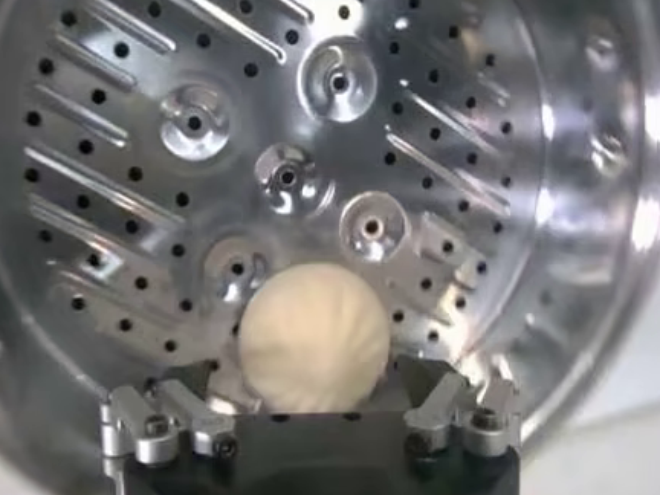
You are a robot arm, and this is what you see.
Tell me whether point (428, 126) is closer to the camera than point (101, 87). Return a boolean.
False
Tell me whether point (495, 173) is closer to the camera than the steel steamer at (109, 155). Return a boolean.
False
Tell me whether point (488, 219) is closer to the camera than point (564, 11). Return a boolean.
False
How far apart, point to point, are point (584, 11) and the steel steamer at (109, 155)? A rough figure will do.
22 centimeters
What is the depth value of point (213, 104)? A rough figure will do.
24 centimeters
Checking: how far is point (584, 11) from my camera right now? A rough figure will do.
23 centimeters
